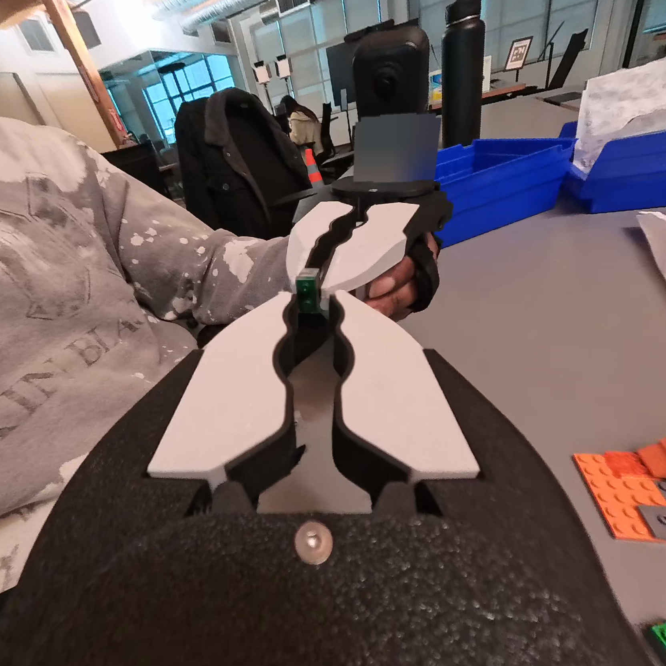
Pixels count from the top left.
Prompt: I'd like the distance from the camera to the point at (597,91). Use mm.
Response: ~532 mm.

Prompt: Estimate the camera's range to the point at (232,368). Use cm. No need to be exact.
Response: ~9 cm.

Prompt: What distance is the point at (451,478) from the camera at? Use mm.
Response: ~66 mm.

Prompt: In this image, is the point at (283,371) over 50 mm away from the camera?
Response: Yes.

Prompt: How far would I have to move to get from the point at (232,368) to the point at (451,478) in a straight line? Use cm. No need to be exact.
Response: ~6 cm.

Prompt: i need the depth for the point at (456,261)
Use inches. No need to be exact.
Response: ~18 in.

